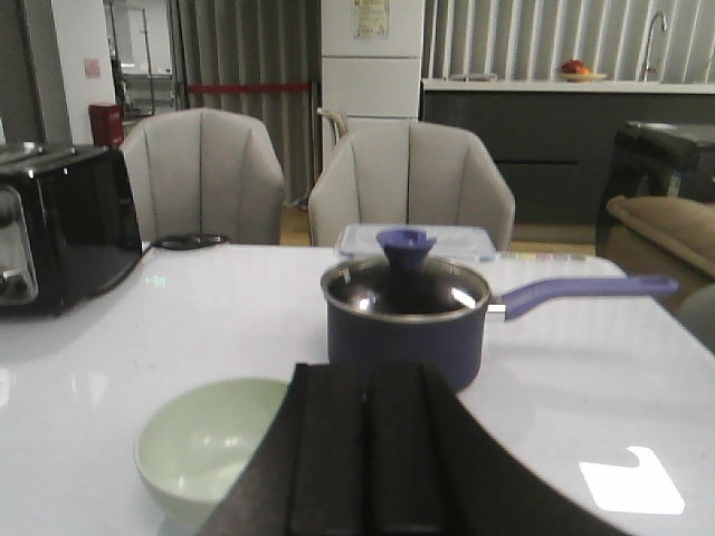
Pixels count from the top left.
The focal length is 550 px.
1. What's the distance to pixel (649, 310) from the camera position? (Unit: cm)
73 centimetres
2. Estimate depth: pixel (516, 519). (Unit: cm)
7 centimetres
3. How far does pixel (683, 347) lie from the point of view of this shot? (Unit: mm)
631 millimetres
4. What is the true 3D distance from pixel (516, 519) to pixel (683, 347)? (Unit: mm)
669 millimetres
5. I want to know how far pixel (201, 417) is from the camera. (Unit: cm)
45 centimetres
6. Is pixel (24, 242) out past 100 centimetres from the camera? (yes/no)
no
